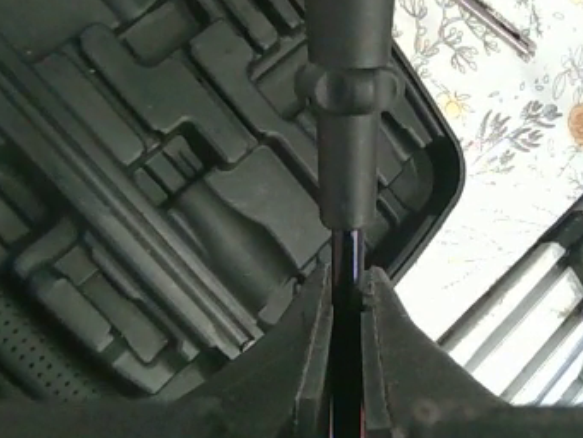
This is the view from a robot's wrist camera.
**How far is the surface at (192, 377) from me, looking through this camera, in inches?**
11.1

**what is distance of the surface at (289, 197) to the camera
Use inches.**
12.0

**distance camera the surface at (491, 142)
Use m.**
0.377

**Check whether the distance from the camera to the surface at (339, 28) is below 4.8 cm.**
no

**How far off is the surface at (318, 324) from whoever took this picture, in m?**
0.107

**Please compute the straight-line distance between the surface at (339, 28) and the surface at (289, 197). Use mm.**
211

